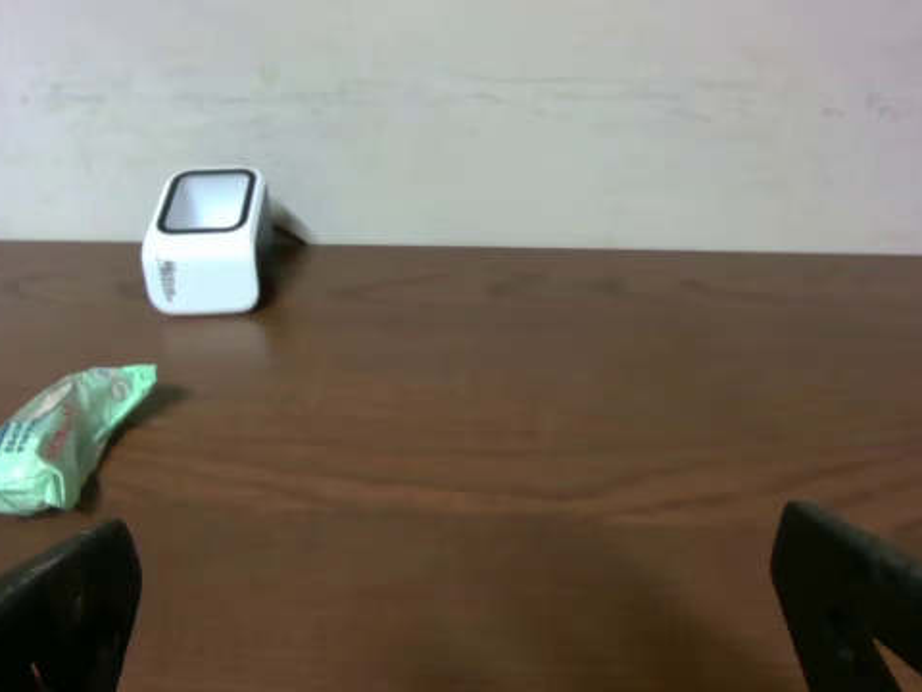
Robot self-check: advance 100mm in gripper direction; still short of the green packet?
yes
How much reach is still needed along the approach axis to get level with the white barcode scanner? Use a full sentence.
The approach-axis offset between the TCP and the white barcode scanner is 387mm.
